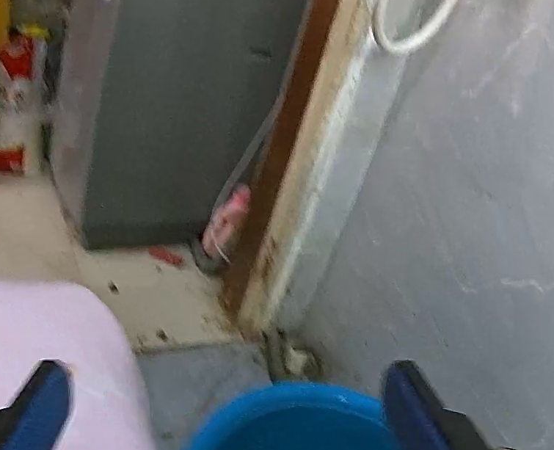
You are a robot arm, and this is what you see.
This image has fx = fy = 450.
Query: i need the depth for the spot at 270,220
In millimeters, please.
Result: 964 millimeters
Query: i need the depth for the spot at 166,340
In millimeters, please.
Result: 971 millimeters
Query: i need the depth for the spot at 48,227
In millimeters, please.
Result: 1186 millimeters
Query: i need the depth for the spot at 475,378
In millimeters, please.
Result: 688 millimeters
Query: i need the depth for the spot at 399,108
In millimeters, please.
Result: 853 millimeters
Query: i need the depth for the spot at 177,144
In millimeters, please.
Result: 1123 millimeters
